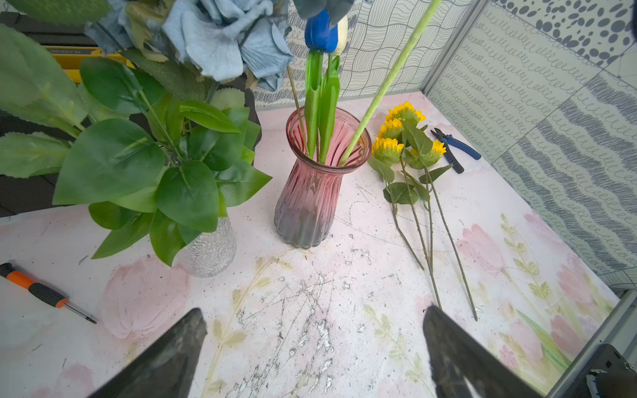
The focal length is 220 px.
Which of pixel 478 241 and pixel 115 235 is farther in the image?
pixel 478 241

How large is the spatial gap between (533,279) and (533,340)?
125 mm

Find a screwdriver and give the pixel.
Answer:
(37, 291)

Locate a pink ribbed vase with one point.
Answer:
(317, 179)

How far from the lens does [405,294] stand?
1.298ft

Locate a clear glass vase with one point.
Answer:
(210, 251)

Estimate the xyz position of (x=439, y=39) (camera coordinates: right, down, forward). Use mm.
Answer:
(393, -451, 698)

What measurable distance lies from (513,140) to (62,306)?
1.02 meters

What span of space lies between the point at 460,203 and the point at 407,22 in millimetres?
468

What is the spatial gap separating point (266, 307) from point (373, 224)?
0.25 metres

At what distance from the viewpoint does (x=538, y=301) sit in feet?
1.45

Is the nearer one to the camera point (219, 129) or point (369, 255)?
point (219, 129)

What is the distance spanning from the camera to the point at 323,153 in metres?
0.28

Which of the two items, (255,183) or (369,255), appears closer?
(255,183)

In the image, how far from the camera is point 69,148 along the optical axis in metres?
0.14

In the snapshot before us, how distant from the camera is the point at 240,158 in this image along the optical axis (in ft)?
0.69

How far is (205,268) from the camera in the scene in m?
0.31

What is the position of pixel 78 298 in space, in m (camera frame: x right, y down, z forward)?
(-0.316, 0.132, 0.299)

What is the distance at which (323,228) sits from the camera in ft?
1.17

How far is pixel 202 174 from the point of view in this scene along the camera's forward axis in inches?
6.65
